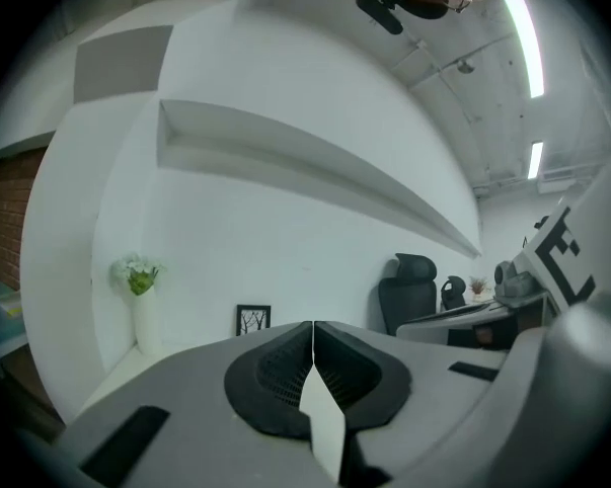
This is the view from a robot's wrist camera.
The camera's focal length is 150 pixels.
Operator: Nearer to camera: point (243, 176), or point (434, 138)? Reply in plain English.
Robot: It looks like point (243, 176) is nearer.
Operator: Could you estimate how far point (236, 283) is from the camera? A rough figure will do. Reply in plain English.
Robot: Its depth is about 46 cm.
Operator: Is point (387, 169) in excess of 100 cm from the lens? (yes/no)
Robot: No
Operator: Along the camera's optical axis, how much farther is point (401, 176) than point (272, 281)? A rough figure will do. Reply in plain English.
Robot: Estimated 15 cm.
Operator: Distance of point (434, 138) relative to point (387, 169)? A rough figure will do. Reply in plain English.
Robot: About 144 cm.
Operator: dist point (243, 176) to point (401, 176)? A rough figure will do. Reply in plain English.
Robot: I'd say 73 cm.
